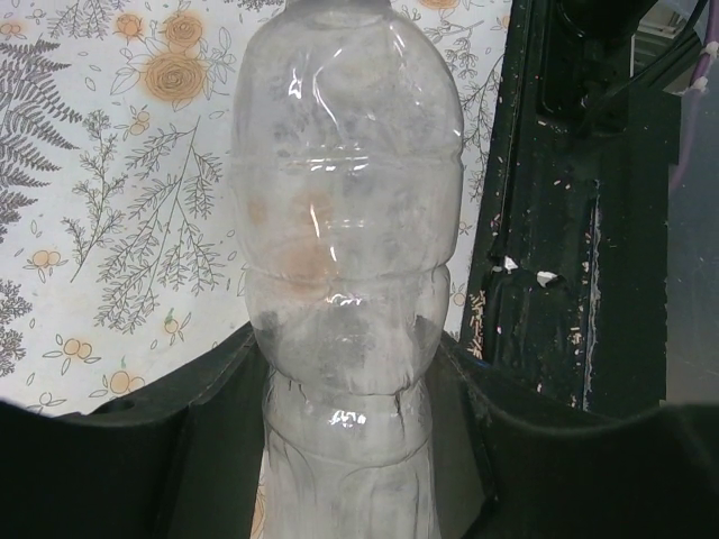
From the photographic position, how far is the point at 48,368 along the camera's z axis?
25.7 centimetres

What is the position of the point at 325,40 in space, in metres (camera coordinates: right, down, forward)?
(-0.005, -0.049, 0.092)

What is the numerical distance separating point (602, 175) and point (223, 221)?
10.99 inches

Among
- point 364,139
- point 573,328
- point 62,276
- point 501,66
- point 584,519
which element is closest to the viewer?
point 584,519

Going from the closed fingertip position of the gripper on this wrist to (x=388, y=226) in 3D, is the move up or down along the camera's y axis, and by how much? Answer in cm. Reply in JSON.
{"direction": "up", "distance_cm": 2.8}

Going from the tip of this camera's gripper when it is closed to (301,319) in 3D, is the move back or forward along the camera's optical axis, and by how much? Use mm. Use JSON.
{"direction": "back", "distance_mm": 52}

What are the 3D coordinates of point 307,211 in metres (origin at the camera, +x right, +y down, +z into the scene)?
(-0.009, -0.013, 0.092)

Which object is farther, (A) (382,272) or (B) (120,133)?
(B) (120,133)

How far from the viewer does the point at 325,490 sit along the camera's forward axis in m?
0.11

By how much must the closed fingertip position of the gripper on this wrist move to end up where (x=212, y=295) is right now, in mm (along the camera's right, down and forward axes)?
(-85, -4, 128)

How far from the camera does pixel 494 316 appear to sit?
299mm

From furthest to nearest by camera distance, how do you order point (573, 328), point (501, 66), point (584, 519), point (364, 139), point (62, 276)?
point (501, 66) → point (573, 328) → point (62, 276) → point (364, 139) → point (584, 519)

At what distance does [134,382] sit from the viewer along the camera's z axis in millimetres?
260

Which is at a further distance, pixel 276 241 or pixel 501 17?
pixel 501 17

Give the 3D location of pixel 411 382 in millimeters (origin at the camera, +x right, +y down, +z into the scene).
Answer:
(14, 25, 101)

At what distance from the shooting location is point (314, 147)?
0.299 feet

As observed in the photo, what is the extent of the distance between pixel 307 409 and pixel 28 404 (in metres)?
0.23

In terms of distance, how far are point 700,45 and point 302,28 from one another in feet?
1.42

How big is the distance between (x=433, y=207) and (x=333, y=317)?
0.03m

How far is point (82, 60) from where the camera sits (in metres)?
0.31

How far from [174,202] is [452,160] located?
23.9 cm

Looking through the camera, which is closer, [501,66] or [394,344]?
[394,344]

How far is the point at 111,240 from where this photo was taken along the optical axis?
280 mm

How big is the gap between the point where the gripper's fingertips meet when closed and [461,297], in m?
0.16

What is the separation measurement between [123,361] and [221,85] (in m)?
0.20

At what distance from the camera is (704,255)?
318 mm

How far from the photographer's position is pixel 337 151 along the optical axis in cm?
9.0
